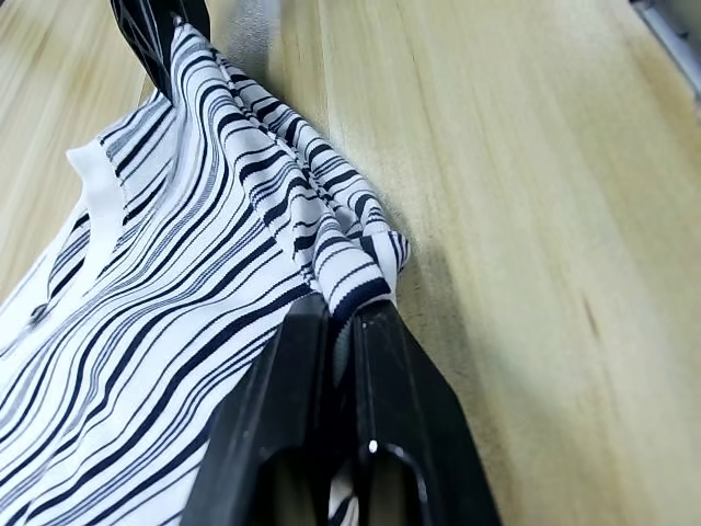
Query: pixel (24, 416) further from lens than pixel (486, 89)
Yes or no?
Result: yes
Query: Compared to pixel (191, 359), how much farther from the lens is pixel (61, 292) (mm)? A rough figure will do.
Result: Seen from the camera, pixel (61, 292) lies further off than pixel (191, 359) by about 65 mm.
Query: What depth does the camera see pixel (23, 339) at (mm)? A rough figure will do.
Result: Pixel (23, 339) lies at roughly 187 mm from the camera.
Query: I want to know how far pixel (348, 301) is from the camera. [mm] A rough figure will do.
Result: The camera is separated from pixel (348, 301) by 82 mm.
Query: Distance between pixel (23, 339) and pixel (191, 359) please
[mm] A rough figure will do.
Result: Taking depth into account, pixel (23, 339) and pixel (191, 359) are 148 mm apart.
